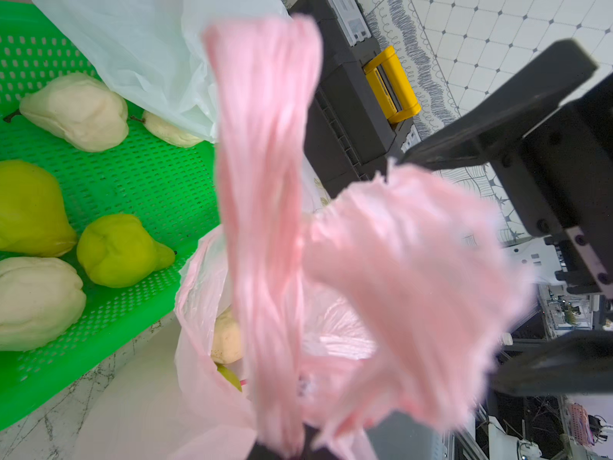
### Is the green basket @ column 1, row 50 less than 20 cm away from the gripper tips or not? Format: JSON
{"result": false}

